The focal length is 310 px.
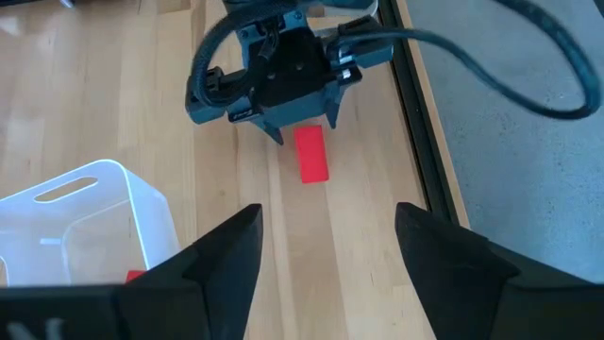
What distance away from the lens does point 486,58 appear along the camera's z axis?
4.157 feet

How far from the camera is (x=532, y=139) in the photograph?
3.761ft

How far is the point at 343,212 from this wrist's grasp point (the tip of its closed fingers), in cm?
21.6

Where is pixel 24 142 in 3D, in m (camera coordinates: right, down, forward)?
(-0.342, -0.033, 0.369)

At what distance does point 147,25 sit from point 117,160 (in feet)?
0.625

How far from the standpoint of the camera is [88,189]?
0.968 feet

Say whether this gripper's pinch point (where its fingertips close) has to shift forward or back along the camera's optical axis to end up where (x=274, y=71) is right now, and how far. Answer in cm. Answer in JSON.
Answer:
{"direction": "forward", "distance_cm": 11.7}

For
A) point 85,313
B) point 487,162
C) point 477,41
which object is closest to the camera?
point 85,313

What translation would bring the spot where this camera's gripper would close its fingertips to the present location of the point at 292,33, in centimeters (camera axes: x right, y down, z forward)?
(-1.9, -12.2, 12.2)

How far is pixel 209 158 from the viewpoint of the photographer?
0.349 m

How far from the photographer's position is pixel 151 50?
39.7 cm

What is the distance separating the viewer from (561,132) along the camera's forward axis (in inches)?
45.28

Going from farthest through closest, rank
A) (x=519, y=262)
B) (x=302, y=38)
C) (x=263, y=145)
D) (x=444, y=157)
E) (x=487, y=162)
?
(x=487, y=162), (x=263, y=145), (x=444, y=157), (x=302, y=38), (x=519, y=262)

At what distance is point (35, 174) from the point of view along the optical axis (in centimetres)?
35.6

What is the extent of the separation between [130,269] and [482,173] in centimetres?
116.9

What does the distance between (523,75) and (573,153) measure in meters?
0.361

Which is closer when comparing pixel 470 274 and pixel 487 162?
pixel 470 274

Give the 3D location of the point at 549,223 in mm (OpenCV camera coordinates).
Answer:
(867, 190, 1061)

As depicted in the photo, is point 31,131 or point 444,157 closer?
point 444,157

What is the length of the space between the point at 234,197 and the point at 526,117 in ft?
4.214

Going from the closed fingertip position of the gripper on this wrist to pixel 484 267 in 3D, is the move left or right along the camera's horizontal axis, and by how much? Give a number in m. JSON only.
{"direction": "right", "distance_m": 0.027}

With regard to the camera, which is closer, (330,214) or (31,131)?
(330,214)

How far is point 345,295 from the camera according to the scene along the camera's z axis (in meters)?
0.297

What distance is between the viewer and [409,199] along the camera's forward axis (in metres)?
0.320

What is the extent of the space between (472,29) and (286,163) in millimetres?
1371

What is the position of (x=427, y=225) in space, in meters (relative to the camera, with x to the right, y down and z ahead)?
(0.035, 0.016, 0.087)

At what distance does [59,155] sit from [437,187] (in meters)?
0.432
